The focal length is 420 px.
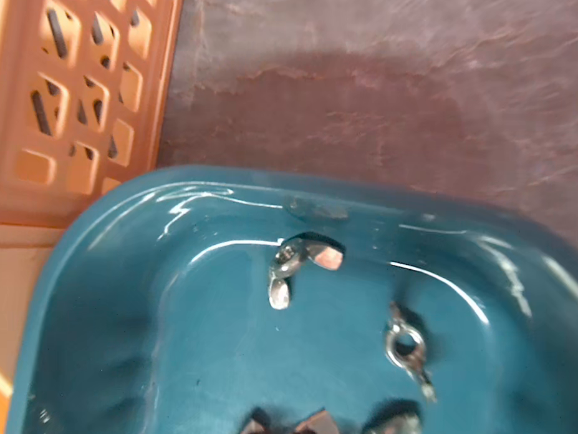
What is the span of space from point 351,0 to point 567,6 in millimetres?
84

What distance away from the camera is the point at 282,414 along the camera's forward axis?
16.8cm

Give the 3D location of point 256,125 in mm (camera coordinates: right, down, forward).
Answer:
(-14, -37, 181)

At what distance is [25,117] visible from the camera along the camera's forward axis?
0.12m

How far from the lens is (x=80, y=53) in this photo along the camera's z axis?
13.1cm

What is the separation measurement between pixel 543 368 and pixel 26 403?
0.16m

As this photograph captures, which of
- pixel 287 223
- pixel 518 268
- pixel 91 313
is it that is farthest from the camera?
pixel 287 223

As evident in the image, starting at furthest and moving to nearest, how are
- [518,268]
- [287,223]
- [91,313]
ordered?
1. [287,223]
2. [91,313]
3. [518,268]

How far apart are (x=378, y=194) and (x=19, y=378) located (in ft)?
0.37

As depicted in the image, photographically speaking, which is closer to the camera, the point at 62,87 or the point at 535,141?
the point at 62,87

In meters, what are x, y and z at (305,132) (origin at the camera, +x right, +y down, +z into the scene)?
(0.007, -0.033, 0.178)

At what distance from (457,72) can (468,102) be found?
0.01 meters

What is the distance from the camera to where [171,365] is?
0.570ft

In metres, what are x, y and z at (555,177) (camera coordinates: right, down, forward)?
(0.102, -0.014, 0.165)

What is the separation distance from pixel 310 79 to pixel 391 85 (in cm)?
3.4

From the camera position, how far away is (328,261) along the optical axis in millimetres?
168

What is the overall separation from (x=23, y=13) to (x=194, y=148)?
8.3 cm

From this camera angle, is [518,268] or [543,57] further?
[543,57]

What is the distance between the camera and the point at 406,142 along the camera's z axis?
6.79 inches

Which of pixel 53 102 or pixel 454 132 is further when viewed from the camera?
pixel 454 132

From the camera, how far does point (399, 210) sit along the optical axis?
108mm

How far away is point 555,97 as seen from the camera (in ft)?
0.55

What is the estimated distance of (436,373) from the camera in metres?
0.16
